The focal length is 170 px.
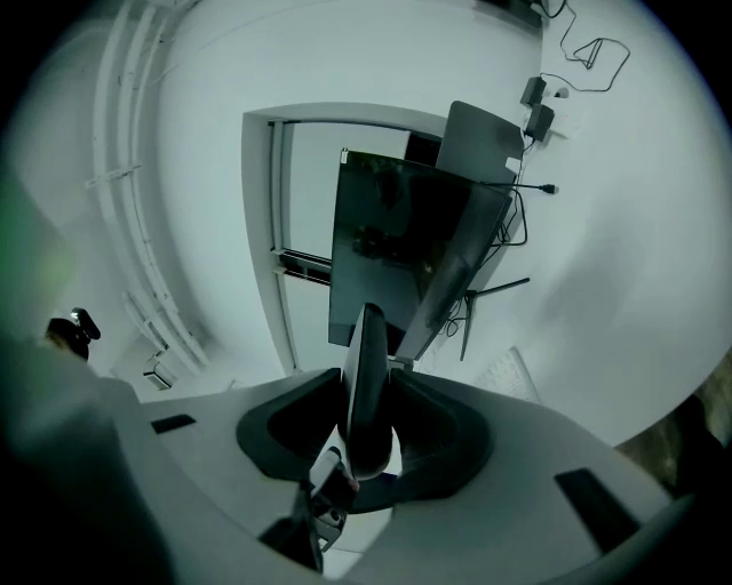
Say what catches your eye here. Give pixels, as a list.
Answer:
- thin dark blade (367, 359)

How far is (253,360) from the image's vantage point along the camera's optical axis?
66.59 inches

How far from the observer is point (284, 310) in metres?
1.248

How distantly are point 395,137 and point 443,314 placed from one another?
2.330 feet

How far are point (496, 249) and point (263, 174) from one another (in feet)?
3.405

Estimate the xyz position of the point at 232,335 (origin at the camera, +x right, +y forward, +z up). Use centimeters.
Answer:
(-136.7, 147.3, -48.5)

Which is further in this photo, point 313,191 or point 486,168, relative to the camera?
point 313,191

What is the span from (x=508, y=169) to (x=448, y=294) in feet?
1.315

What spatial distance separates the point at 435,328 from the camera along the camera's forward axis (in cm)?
51.4

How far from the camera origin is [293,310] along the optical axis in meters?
1.212

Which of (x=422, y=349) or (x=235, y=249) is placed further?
(x=235, y=249)

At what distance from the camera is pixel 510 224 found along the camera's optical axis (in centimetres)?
38.8

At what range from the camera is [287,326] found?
4.446 ft

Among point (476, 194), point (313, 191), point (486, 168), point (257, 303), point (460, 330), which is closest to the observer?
point (476, 194)

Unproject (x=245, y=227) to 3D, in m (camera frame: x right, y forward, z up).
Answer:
(-0.597, 0.723, 0.296)

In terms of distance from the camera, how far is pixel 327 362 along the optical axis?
60.60 inches

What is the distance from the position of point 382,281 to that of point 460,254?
0.198 m

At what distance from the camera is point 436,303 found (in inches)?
17.84
